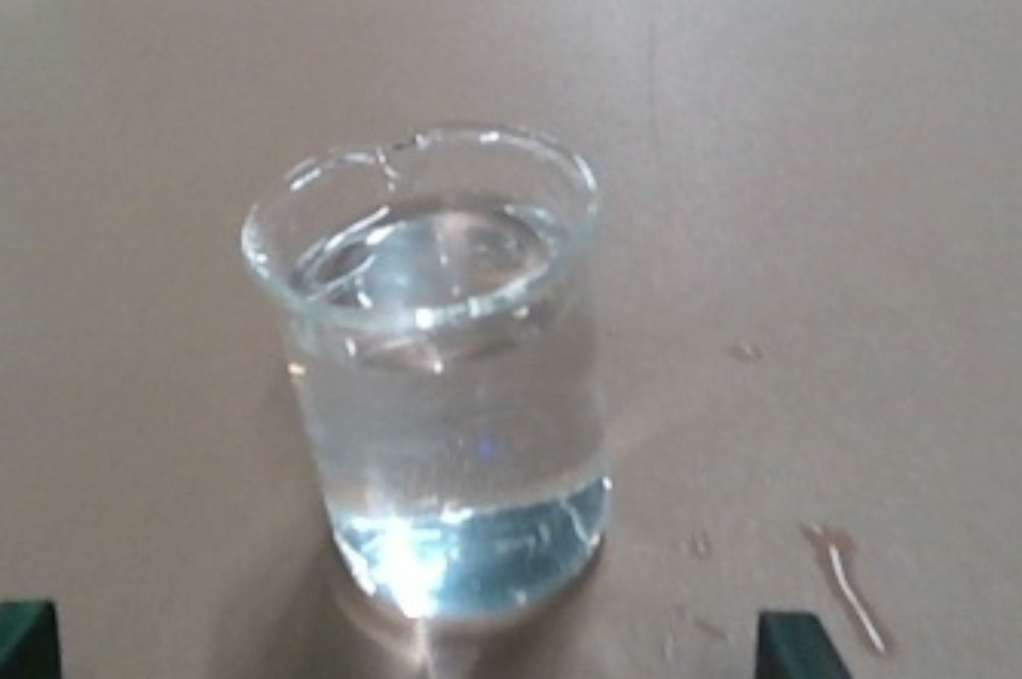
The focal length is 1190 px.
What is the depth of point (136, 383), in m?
0.230
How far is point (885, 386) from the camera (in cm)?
20.7
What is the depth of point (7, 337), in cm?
24.6
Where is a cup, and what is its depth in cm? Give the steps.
Position in the image: (423, 261)
Opposite edges: (396, 145), (541, 603)
Size in pixels = √((541 - 396)² + (603 - 145)²) = 480 px
Actual size ≈ 7.3 cm
Depth = focal length · actual size / size in pixels = 1190 · 7.3 / 480 = 18.1 cm
